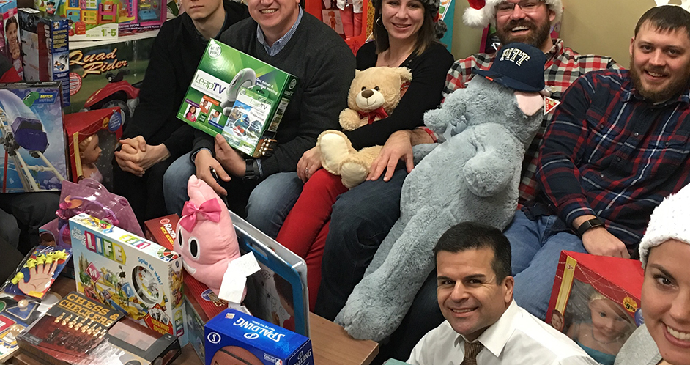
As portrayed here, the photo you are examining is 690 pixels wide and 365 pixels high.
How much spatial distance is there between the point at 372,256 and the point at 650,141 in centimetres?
95

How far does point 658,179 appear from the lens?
2366 mm

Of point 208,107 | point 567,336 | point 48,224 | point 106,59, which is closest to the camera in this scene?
point 567,336

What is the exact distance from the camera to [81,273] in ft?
6.70

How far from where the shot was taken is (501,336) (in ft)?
5.71

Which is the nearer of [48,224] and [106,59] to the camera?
[48,224]

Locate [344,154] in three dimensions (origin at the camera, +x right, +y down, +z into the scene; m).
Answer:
(0.00, -0.10, 2.62)

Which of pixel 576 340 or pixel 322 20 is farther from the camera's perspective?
pixel 322 20

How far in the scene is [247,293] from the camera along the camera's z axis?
187cm

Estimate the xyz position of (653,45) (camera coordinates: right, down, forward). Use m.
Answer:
(0.95, -0.42, 2.34)

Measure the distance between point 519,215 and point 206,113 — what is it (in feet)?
4.11

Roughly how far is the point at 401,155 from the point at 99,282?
1.13m

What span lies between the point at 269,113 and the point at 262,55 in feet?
1.16

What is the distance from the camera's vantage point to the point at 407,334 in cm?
233

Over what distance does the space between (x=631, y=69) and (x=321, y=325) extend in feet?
4.32

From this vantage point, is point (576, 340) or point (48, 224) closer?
point (576, 340)

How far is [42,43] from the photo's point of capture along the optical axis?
323 cm

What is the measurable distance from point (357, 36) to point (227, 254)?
201 cm

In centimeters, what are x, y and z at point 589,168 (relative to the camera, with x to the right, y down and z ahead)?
(81, -5, 251)

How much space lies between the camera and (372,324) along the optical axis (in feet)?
7.04

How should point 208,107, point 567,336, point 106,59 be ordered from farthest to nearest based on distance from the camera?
1. point 106,59
2. point 208,107
3. point 567,336

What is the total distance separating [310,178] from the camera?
2.69 m

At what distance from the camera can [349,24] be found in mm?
3622
